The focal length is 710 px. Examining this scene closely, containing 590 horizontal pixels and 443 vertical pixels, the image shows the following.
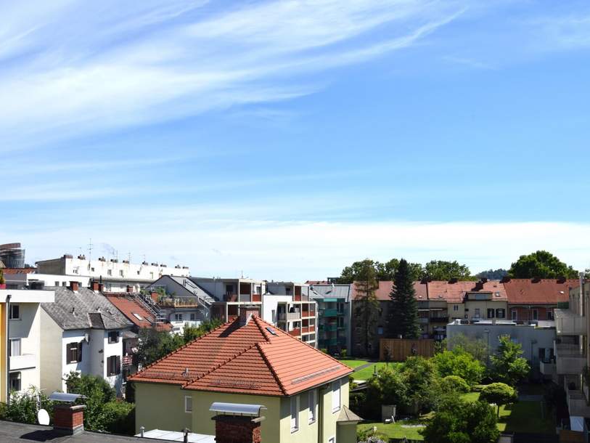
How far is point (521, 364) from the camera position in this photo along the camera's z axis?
6848 centimetres

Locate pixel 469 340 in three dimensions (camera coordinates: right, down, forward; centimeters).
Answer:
(1862, 1272, 7582)

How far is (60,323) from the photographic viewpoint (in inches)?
2144

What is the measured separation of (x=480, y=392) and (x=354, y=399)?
1222cm

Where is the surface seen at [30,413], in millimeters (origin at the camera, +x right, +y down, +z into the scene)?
(-13998, 10145, 37316)

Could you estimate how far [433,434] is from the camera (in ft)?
139

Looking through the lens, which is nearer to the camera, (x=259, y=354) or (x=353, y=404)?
(x=259, y=354)

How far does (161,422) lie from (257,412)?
15032mm

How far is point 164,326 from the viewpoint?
69.6 meters

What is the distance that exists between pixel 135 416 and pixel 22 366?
751 inches

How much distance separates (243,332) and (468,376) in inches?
1550

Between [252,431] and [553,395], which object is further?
[553,395]

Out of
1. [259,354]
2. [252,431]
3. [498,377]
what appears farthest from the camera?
[498,377]

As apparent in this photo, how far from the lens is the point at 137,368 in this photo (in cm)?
6338

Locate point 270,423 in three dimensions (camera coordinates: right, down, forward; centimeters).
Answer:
(-100, 816, 2872)

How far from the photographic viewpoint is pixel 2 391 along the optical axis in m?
47.1

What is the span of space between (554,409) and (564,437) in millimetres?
12834

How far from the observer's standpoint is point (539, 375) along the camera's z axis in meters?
74.2

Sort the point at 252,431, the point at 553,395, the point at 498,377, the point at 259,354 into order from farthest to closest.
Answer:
the point at 498,377 → the point at 553,395 → the point at 259,354 → the point at 252,431

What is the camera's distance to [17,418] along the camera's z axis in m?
37.1

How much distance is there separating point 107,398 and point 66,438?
3496cm

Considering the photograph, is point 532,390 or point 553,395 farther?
point 532,390

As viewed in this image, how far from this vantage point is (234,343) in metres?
34.1
